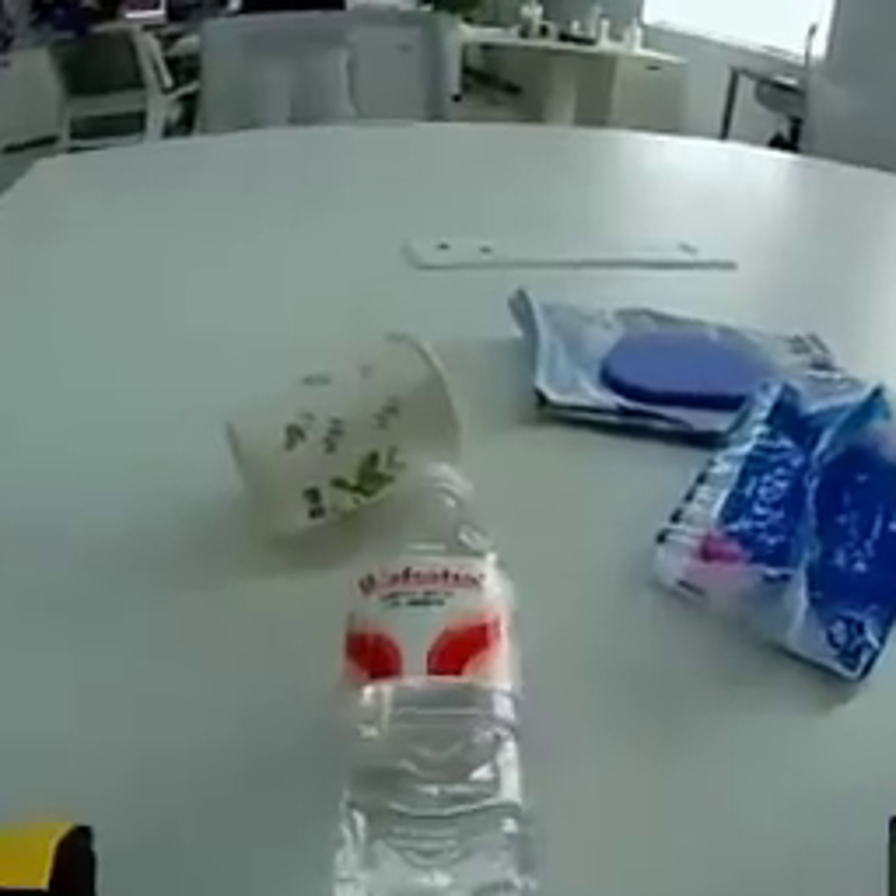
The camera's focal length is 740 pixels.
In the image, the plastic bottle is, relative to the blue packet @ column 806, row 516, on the left.
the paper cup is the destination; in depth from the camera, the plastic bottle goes farther
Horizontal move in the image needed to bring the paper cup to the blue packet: right.
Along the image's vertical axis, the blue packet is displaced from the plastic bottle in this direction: up.
